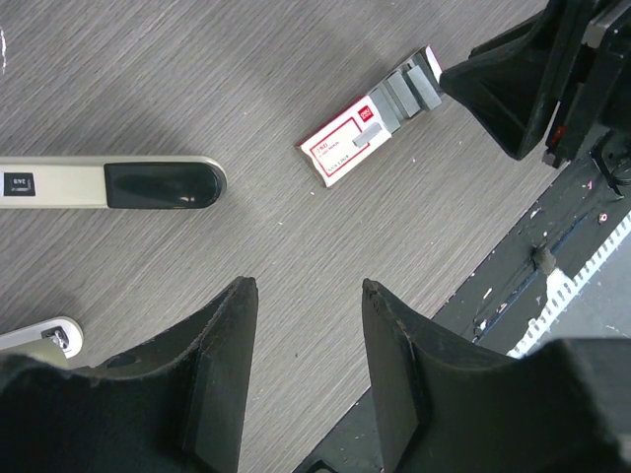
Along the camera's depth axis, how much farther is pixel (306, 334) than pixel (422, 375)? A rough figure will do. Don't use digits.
Twenty-six centimetres
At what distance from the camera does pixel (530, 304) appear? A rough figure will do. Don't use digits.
Forty-one centimetres
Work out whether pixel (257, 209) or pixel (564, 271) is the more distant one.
Pixel (564, 271)
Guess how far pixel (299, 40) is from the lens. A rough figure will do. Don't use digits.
Twenty-eight centimetres
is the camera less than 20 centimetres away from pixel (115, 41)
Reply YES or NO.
NO
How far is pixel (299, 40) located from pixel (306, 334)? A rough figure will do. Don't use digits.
Twenty-three centimetres
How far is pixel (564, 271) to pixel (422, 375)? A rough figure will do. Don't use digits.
Forty-three centimetres
